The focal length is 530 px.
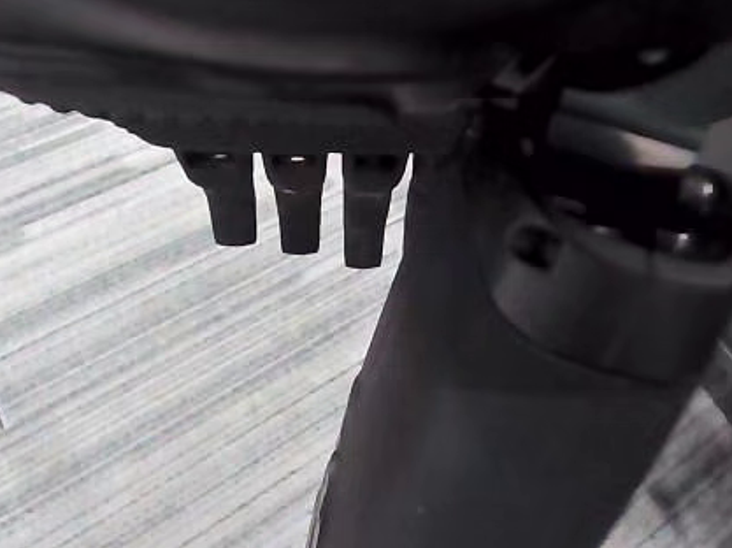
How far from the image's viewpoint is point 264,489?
1.906 feet

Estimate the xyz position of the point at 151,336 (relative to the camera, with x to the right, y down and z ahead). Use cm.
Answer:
(-25.4, 7.4, 62.7)

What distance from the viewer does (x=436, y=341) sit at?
7.9 cm

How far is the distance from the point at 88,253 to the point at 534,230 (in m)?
0.698

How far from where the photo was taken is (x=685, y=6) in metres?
0.048

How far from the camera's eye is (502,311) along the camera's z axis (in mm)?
67

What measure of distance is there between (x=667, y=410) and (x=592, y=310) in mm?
21

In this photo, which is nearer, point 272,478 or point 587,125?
point 587,125

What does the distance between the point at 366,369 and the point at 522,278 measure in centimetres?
5.5

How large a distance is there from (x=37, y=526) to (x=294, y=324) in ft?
1.089

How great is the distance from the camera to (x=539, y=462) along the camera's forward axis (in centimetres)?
7.9

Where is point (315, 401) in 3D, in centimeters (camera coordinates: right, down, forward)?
(-6.0, 14.8, 61.9)

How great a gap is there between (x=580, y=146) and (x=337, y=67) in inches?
1.17

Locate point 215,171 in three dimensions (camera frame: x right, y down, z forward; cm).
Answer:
(-3.2, -2.2, 11.1)

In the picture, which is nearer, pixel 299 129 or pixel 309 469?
pixel 299 129

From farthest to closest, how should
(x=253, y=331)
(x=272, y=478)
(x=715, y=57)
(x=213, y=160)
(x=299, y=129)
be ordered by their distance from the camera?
(x=253, y=331) > (x=272, y=478) > (x=213, y=160) > (x=299, y=129) > (x=715, y=57)

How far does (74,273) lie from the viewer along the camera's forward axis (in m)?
0.644

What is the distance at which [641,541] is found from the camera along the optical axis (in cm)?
60.4

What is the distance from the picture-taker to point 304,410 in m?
0.614

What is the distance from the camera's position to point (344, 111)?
0.065 metres

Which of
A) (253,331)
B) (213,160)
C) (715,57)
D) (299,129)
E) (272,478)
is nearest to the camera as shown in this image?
(715,57)

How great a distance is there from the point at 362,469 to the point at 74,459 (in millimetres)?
583

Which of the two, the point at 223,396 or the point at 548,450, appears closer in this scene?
the point at 548,450
